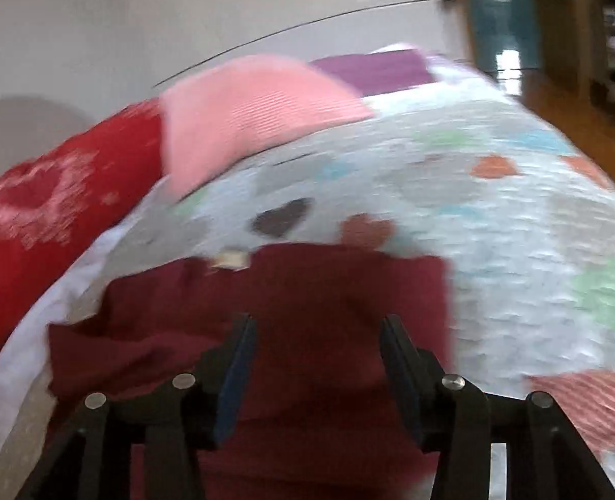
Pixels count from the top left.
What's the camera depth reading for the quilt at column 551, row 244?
about 0.215 meters

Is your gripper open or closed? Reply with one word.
Open

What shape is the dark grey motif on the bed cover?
It is heart-shaped.

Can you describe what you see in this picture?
A dark red garment lies on a bed with a pale patterned cover and several pillows, and two black gripper fingers are in the foreground.

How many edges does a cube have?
A cube has twelve edges.

